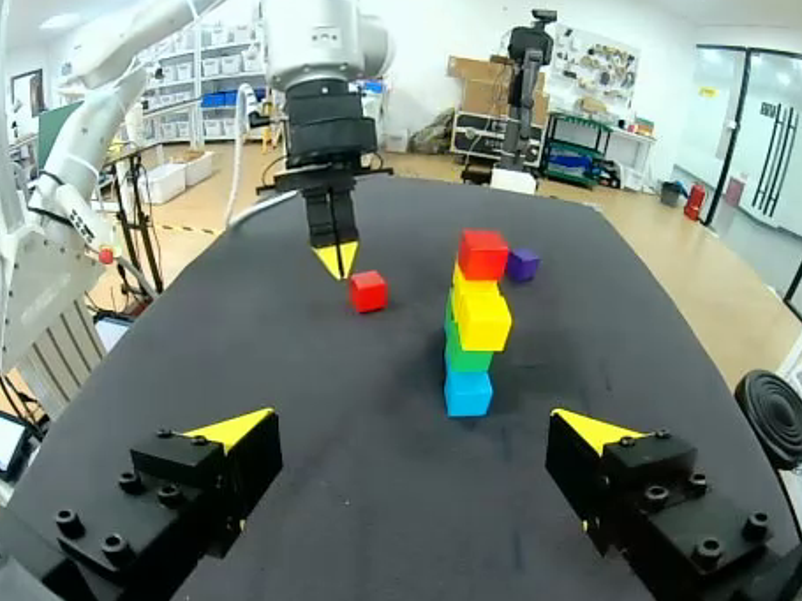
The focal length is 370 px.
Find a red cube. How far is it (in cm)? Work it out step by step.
Location: (483, 249)
Edge pixels: (480, 278), (484, 231)
Size in the image = sqrt((484 - 480)**2 + (278 - 231)**2) = 47 px
Real size ~ 3.7 cm
Distance = focal length * real size / size in the image = 370 * 3.7 / 47 = 29.1 cm
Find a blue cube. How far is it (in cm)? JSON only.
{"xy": [469, 393], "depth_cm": 27.2}
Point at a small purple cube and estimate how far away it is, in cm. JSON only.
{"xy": [524, 263], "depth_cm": 46.0}
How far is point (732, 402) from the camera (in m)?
0.302
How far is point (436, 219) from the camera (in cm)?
60.1
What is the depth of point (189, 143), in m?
3.902
